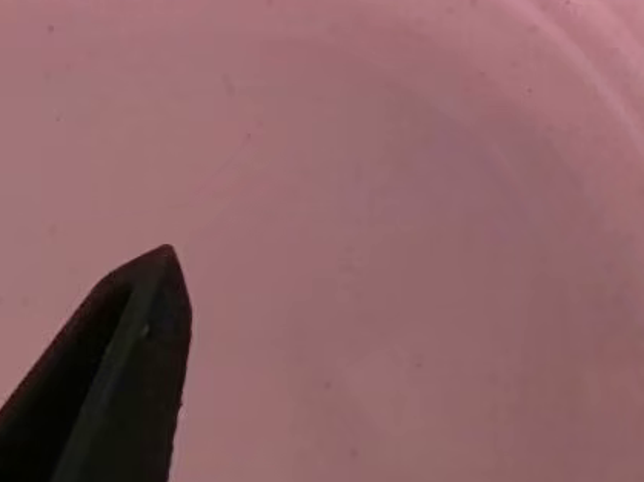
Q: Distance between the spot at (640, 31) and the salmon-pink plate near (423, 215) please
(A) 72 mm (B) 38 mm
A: B
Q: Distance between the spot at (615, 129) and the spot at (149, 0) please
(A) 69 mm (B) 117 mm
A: A
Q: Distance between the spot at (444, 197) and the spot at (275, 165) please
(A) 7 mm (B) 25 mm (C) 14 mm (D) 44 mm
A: B
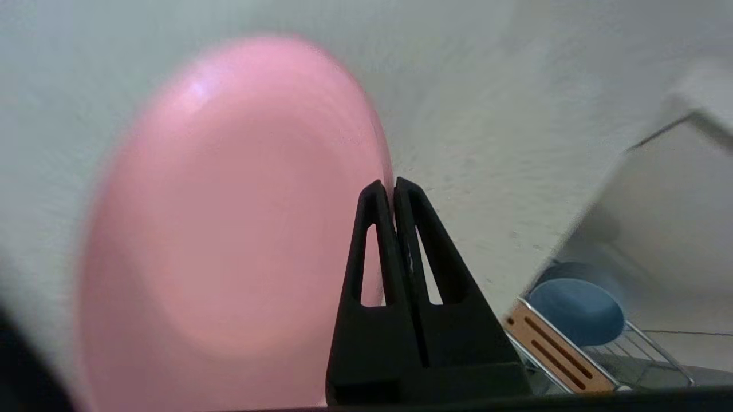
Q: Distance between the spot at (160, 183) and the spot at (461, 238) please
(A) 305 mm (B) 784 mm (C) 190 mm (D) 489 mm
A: C
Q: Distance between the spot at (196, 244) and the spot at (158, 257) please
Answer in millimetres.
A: 24 mm.
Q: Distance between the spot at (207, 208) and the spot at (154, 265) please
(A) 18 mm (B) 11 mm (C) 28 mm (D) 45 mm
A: D
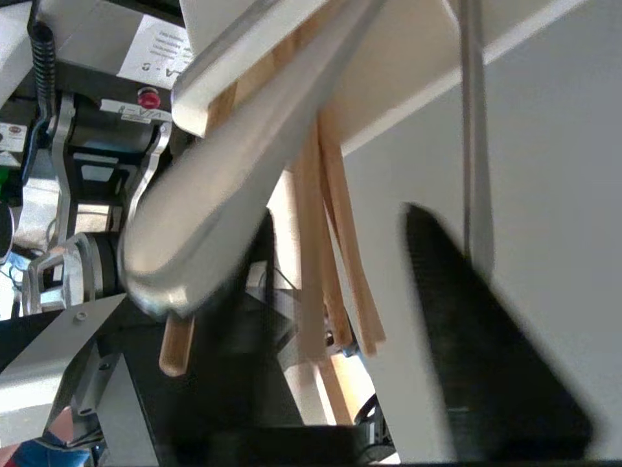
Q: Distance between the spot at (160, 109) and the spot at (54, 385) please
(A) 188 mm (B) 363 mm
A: B
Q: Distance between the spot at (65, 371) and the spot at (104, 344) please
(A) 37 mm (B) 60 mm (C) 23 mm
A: A
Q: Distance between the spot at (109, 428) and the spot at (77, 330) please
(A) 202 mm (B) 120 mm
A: B
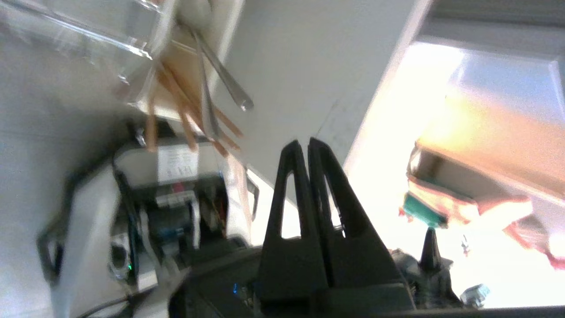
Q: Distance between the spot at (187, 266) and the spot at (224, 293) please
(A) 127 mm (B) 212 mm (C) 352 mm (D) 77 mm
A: A
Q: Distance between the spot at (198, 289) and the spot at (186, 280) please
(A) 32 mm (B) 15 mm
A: A
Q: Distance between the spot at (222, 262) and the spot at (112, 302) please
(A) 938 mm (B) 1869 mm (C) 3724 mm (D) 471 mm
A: D
